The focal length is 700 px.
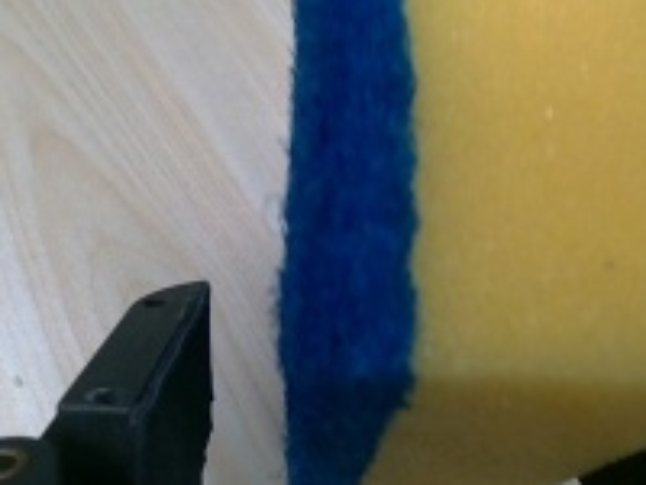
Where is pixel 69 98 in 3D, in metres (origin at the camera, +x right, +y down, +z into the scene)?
(-0.068, -0.038, 0.189)

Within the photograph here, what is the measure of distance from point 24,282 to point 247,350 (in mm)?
56

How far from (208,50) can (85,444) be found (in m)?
0.147

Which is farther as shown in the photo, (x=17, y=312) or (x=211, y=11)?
(x=211, y=11)

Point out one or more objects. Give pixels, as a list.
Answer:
- sponge (573, 166)

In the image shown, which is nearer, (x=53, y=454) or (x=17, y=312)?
(x=53, y=454)

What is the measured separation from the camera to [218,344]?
0.522 feet

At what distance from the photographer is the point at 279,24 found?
20.1 cm

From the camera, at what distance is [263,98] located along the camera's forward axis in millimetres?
189

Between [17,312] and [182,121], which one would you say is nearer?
[17,312]

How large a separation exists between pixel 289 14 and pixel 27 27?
74 mm

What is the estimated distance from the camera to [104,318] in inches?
6.35

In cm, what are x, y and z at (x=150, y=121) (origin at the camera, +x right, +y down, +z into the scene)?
(-4.5, -3.2, 18.6)

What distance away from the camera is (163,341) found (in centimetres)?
8.3

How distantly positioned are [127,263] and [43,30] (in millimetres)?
79

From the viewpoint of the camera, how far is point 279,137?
0.184 metres

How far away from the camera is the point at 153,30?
200 millimetres

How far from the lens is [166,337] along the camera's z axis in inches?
3.30
